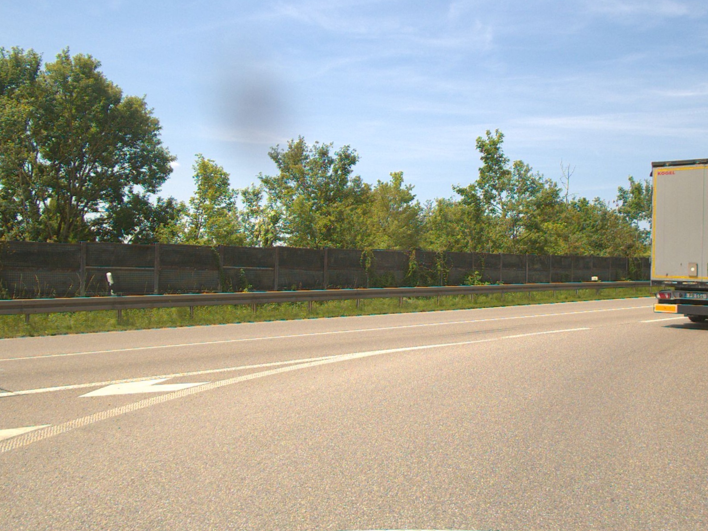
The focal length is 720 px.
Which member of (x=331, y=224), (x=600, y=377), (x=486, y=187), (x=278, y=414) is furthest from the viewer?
(x=486, y=187)

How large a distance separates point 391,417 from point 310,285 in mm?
16608

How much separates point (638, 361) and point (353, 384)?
5199mm

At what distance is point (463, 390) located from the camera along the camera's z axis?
29.2 feet

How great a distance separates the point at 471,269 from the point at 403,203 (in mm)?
50175

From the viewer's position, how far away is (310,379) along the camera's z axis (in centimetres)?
971

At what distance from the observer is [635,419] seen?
733cm

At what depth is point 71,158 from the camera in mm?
33891

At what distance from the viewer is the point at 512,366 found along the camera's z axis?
10986 mm

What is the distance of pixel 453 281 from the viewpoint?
28843 mm

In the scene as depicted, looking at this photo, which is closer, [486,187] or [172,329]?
[172,329]

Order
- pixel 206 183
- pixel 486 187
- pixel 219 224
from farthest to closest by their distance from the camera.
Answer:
pixel 486 187 → pixel 206 183 → pixel 219 224

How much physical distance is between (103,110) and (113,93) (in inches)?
34.4

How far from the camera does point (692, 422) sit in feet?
23.4

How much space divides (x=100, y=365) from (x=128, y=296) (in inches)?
338

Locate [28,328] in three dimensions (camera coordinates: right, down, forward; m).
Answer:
(-7.10, 1.31, 16.12)

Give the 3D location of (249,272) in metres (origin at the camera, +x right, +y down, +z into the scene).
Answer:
(-3.18, 0.21, 22.12)

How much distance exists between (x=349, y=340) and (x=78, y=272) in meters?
8.03

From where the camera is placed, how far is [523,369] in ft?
35.0

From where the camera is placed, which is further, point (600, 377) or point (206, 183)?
point (206, 183)

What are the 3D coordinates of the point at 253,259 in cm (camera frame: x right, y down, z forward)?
(-306, -16, 2227)

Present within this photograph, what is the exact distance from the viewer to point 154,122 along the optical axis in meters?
31.3

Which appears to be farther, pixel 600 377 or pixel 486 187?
pixel 486 187
